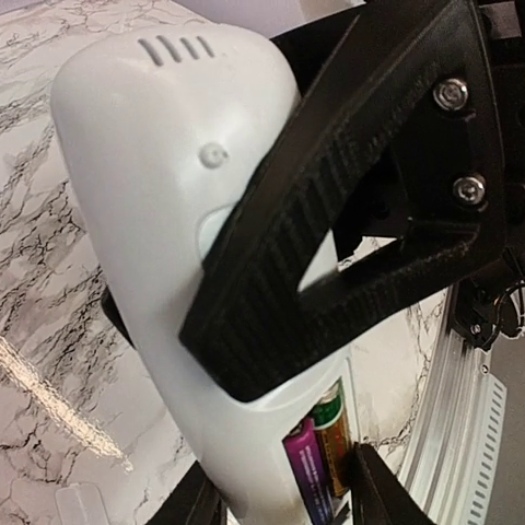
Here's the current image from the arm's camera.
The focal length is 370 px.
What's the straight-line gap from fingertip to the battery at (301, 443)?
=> 1.1 inches
